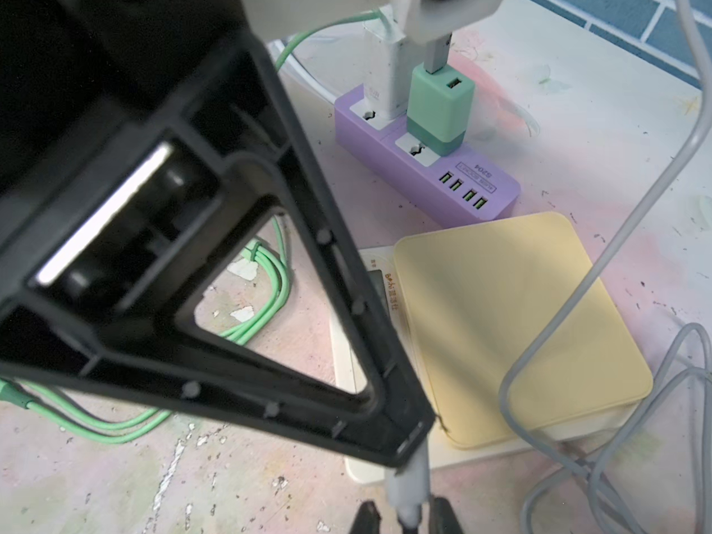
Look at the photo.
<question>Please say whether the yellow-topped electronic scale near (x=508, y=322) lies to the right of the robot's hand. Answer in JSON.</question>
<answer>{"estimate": true}</answer>
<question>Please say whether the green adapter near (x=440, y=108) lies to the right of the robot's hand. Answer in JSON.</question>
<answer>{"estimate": true}</answer>
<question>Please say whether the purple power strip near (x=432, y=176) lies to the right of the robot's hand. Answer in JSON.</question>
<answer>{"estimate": true}</answer>
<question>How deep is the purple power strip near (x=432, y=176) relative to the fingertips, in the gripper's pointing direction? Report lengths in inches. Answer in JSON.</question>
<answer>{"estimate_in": 9.0}</answer>
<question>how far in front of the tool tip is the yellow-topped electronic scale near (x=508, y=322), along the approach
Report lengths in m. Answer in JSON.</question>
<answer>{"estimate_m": 0.128}</answer>
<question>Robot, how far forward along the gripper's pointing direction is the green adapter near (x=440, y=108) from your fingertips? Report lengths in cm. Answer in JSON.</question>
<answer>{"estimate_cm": 22.6}</answer>
